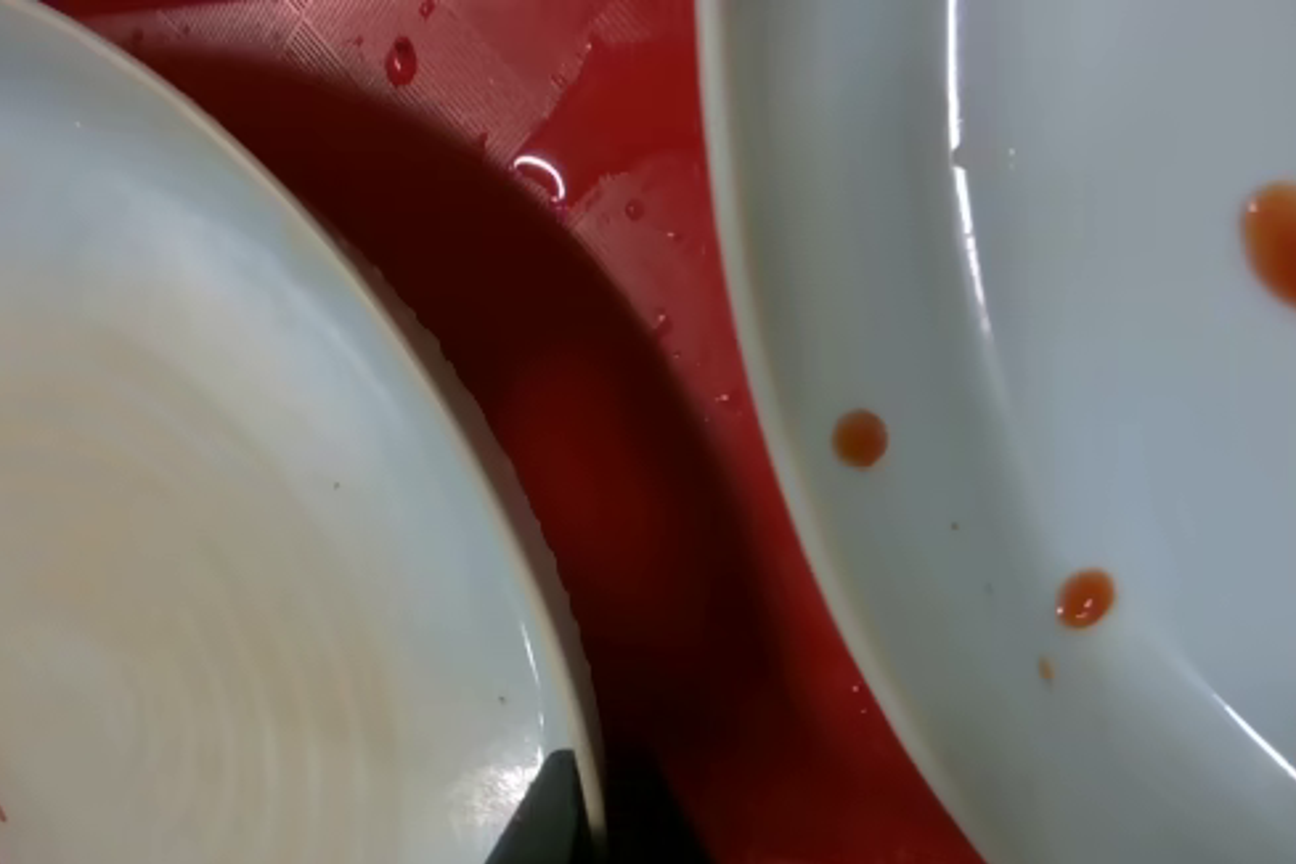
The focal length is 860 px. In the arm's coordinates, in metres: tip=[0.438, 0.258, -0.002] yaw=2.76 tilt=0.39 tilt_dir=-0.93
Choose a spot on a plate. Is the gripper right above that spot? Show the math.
Plate: pixel (995, 157)
Going straight down, the gripper lands at: (603, 783)
Error right in the image ≈ 0.034 m
Error up in the image ≈ 0.064 m
Image right, in the arm's axes = (cos(yaw), sin(yaw)) = (cos(2.76), sin(2.76)) = (-0.928, 0.372)
Image up, in the arm's axes = (-sin(yaw), cos(yaw)) = (-0.372, -0.928)
Move = error right × image right + error up × image up = 0.034 × (-0.928, 0.372) + 0.064 × (-0.372, -0.928) = (-0.055, -0.047) m
Target = tip + move = (0.438, 0.258) + (-0.055, -0.047) = (0.383, 0.211) m
Distance to move = √((-0.055)² + (-0.047)²) = 0.072 m
Lined up (within 0.02 m)? 0.072 ≥ 0.02, so no
